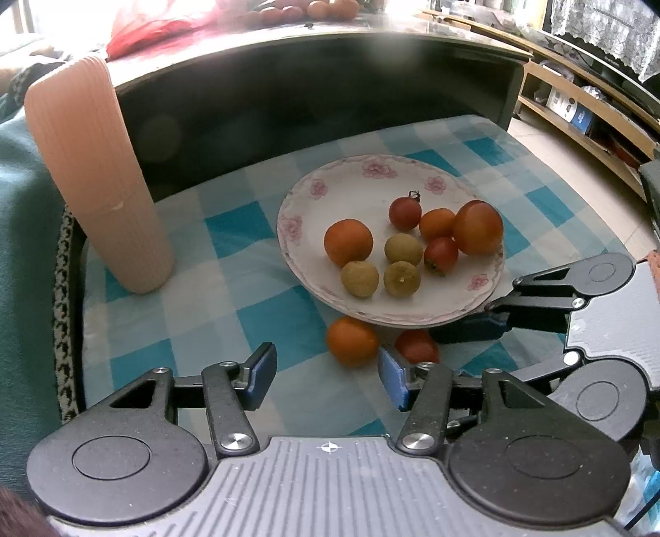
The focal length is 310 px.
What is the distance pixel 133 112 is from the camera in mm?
191

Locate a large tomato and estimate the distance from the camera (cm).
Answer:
[479,227], 19.1 cm

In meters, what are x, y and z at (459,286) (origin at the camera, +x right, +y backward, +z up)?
(0.094, -0.210, -0.006)

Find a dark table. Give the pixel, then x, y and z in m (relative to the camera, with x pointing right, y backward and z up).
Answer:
[330,83], at (0.001, -0.261, 0.193)

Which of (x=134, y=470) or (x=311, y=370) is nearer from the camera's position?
(x=134, y=470)

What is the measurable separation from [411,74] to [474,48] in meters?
0.101

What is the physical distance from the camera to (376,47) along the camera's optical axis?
9.41 inches

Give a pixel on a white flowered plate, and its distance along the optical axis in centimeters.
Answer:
[363,190], 26.9 centimeters

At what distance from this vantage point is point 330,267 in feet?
0.726

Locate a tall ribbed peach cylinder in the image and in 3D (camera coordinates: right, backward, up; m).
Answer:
[95, 178], at (-0.131, -0.130, 0.057)

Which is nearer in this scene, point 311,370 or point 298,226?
point 311,370

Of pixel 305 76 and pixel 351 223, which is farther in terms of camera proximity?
pixel 305 76

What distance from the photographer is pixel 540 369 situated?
10.4 cm

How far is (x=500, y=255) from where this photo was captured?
20.2 centimetres

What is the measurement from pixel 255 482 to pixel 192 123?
278 mm

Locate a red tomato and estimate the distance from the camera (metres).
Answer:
(417,346), 0.178 metres

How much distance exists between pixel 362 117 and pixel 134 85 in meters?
0.240

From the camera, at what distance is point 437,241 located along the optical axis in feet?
0.693

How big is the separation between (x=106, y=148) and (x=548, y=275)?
0.270m

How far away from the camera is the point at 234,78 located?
0.215 meters

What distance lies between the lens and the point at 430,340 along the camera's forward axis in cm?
18.1

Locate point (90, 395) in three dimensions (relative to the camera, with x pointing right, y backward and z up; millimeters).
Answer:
(-171, -161, -83)
